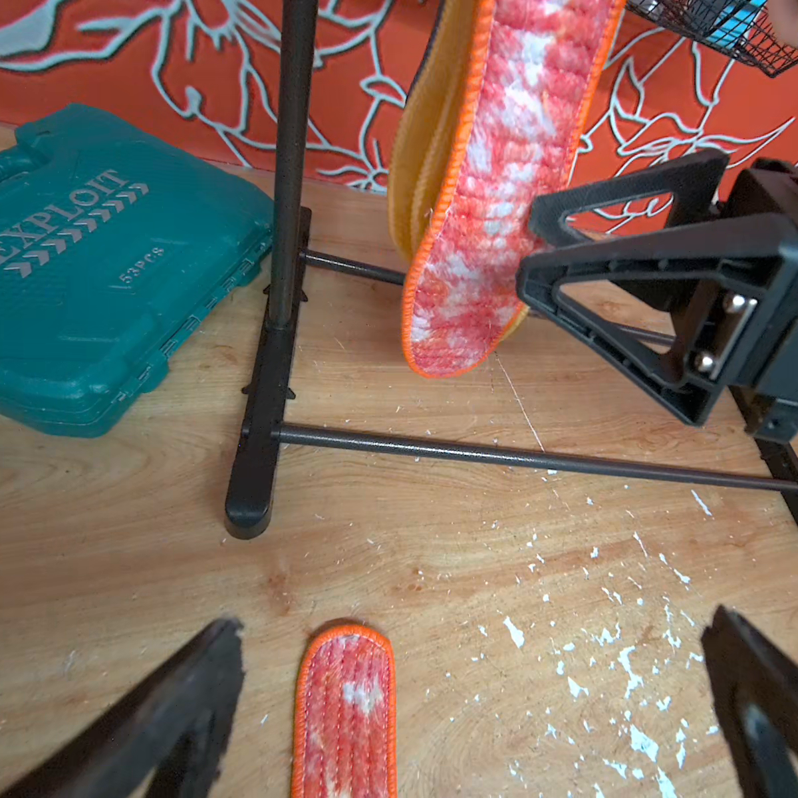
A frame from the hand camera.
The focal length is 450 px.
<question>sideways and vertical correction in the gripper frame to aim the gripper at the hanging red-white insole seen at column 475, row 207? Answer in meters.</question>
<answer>0.008 meters to the right, then 0.065 meters up</answer>
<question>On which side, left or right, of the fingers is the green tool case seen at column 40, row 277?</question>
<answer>left</answer>
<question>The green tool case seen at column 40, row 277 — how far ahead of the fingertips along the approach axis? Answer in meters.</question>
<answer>0.220 meters</answer>
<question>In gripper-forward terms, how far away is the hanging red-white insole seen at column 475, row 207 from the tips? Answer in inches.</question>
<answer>5.7 inches</answer>
